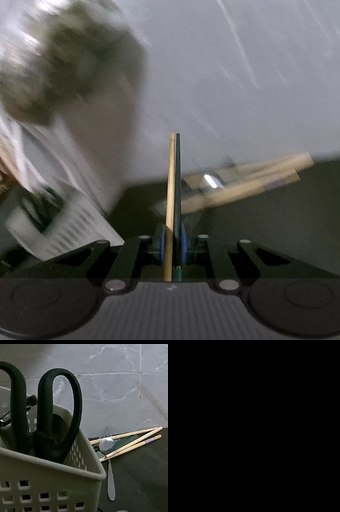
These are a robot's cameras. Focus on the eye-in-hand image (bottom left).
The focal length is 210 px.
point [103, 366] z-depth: 409 millimeters
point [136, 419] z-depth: 488 millimeters
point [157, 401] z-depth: 489 millimeters
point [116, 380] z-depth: 432 millimeters
